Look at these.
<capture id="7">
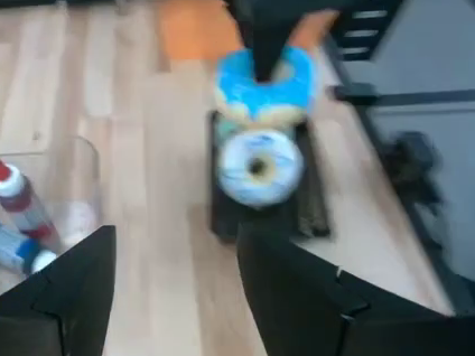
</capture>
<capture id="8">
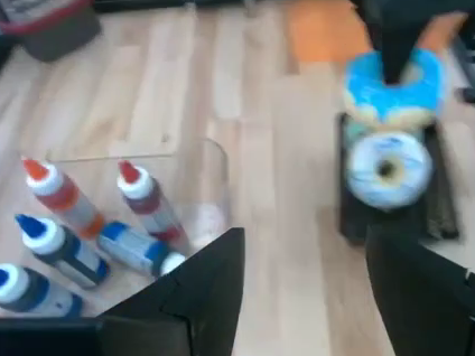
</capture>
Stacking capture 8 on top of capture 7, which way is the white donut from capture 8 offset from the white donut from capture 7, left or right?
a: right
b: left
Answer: a: right
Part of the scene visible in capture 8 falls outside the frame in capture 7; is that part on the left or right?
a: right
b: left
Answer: b: left
